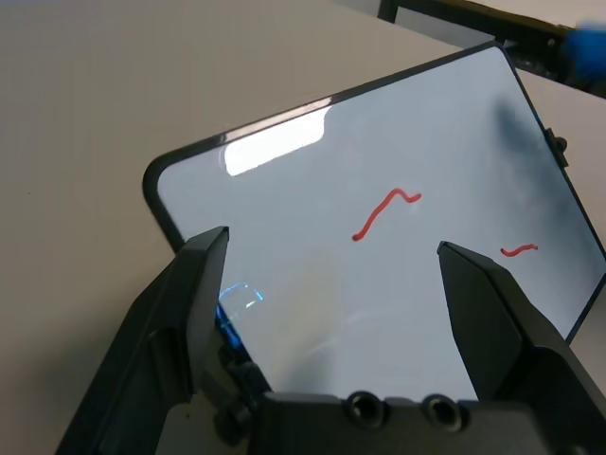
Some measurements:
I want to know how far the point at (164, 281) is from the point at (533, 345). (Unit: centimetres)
8.3 centimetres

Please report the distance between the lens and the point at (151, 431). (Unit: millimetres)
77 millimetres

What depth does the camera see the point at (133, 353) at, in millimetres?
71 millimetres

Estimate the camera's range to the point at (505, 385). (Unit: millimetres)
85 millimetres

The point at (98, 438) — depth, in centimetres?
5.7 centimetres

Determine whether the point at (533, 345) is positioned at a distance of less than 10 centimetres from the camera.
yes

